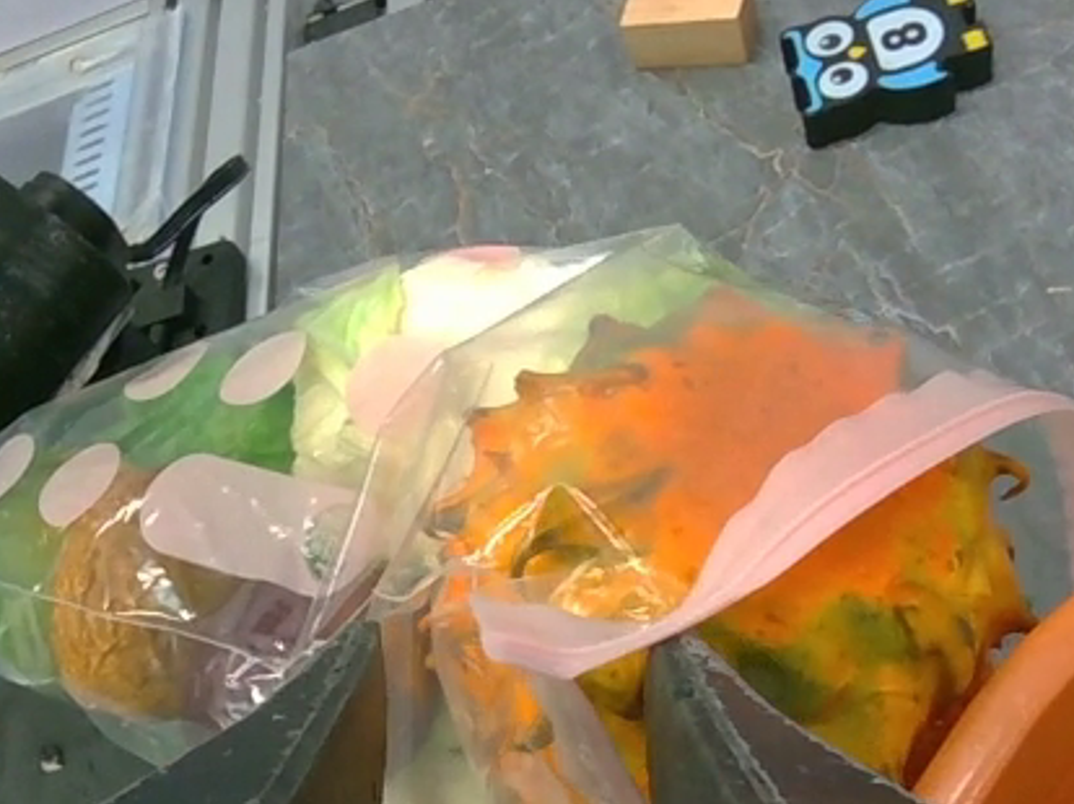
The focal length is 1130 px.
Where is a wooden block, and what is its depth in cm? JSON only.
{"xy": [688, 14], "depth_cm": 44.3}
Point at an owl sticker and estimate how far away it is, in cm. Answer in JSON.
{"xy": [885, 60], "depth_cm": 40.7}
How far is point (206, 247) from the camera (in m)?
0.497
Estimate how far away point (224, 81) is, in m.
0.571
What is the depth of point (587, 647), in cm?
14.1
